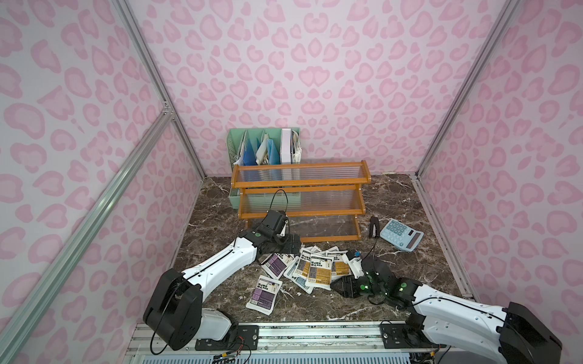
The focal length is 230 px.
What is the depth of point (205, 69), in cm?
86.8
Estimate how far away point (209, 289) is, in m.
0.47
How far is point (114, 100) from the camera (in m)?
0.70
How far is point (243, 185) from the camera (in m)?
0.80
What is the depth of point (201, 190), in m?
1.18
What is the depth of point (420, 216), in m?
1.07
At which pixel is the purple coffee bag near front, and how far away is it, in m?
(264, 297), 0.828 m
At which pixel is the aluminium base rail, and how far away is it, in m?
(302, 343), 0.742 m
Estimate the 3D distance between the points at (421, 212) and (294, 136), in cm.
69.9
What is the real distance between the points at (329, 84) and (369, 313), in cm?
88.0
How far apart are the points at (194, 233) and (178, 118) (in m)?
0.51
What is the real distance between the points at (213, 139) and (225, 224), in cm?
41.5
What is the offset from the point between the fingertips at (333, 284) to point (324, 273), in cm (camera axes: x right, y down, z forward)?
-3.1, -2.6, 3.3
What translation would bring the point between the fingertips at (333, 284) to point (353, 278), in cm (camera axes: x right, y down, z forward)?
5.2, -4.9, -7.7
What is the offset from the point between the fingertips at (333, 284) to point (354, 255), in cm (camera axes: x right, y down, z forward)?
6.2, -11.2, -4.2
